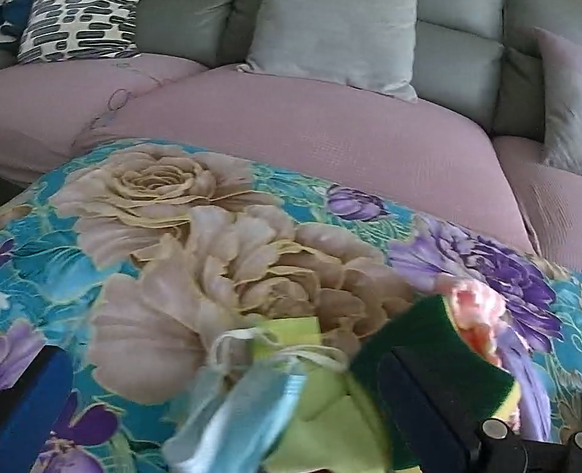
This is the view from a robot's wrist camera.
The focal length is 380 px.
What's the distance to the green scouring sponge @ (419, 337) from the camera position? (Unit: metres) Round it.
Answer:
Estimated at 0.21 m.
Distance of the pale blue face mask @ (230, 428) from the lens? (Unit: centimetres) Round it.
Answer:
Approximately 16 cm.
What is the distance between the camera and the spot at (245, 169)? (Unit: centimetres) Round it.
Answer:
Close to 45 cm.
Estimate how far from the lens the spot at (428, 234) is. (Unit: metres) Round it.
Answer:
About 0.39 m.
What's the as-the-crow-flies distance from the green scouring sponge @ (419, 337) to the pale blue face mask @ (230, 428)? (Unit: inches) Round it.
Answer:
Looks like 5 in.
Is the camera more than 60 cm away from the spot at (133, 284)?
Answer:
no
